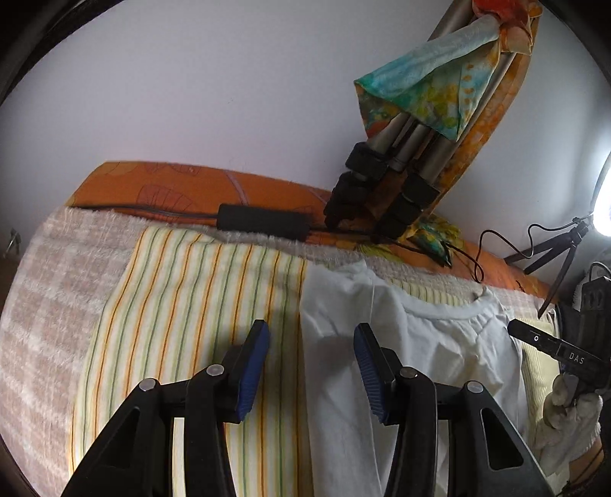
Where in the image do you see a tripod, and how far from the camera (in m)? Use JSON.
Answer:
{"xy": [367, 161], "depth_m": 0.146}

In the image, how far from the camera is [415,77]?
0.273 feet

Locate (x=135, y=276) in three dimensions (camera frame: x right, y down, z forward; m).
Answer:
(-0.102, 0.007, 0.111)

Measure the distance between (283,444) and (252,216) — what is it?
148mm

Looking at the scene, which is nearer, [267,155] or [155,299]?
[155,299]

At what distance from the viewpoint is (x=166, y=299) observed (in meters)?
0.11

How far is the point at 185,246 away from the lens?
5.15 inches

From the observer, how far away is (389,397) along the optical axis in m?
0.07

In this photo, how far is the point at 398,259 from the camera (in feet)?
0.66

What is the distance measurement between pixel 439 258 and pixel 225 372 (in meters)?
0.23

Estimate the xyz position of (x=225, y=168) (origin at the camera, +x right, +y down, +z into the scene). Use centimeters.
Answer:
(-8.1, -9.5, 20.7)

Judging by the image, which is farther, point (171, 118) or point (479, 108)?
point (171, 118)

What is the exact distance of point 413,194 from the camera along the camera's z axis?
165mm

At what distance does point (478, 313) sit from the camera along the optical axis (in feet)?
0.62

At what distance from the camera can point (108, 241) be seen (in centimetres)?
11.8

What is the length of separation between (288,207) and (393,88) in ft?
0.44

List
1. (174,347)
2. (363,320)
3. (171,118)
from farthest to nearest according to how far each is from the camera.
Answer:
(171,118) > (363,320) > (174,347)

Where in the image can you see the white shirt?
(412, 344)

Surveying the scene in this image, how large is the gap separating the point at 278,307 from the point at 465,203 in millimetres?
259
